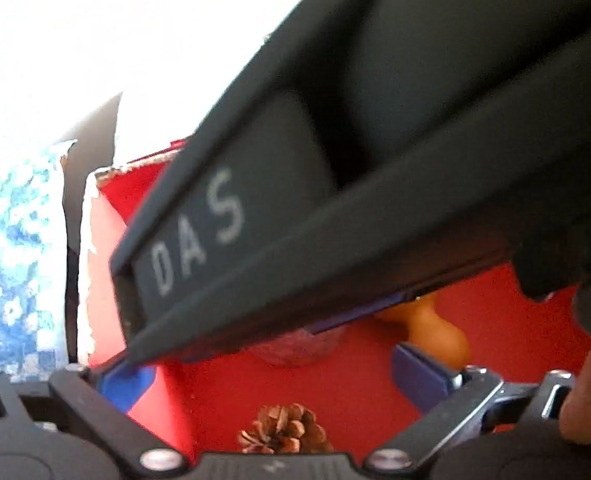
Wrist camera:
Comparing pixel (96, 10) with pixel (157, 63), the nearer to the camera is pixel (96, 10).
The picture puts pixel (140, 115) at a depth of 16.5 inches.
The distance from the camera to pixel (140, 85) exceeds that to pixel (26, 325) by 7.2 inches.
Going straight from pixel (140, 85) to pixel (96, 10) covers 5.0 inches.
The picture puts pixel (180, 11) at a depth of 17.7 inches.
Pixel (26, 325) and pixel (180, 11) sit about 17.0 inches from each other.
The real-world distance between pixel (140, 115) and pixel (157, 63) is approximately 5.2 inches.
